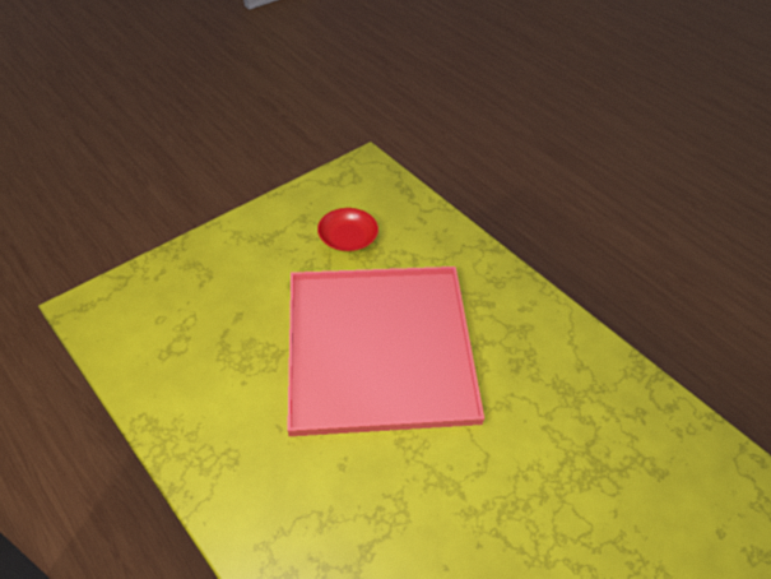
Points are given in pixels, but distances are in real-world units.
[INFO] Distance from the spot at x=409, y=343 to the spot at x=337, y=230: 22.2 cm
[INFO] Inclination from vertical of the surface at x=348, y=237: 90°
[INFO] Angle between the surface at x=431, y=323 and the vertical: 90°
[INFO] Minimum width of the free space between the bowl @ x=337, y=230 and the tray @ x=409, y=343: 3.3 cm
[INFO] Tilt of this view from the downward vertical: 40°
